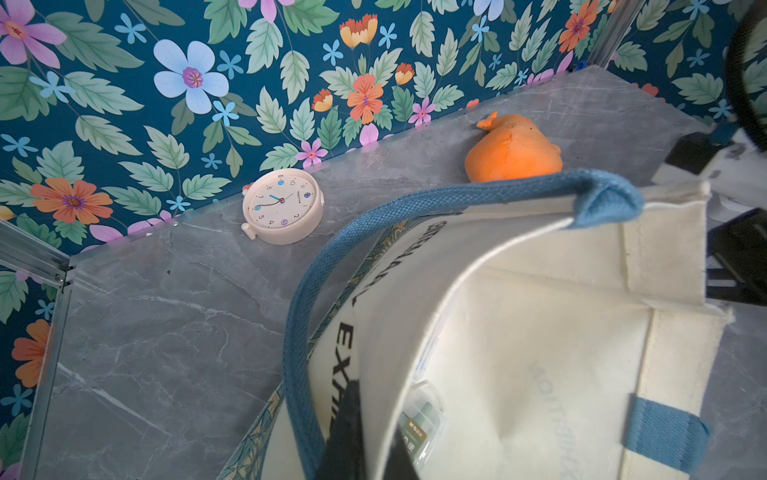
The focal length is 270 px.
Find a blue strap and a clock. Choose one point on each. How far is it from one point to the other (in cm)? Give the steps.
Blue strap: pixel (667, 434), depth ≈ 18.6 cm
Clock: pixel (283, 202), depth ≈ 43.4 cm
Gap across the image ≈ 39.4 cm
Depth gap = 43.4 - 18.6 = 24.8 cm
Total distance = √(gap across the image² + depth gap²) = √(39.4² + 24.8²) = 46.6 cm
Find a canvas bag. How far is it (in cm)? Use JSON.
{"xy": [557, 317], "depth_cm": 21.6}
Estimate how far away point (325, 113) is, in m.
0.474
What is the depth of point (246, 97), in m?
0.410
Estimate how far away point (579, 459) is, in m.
0.203
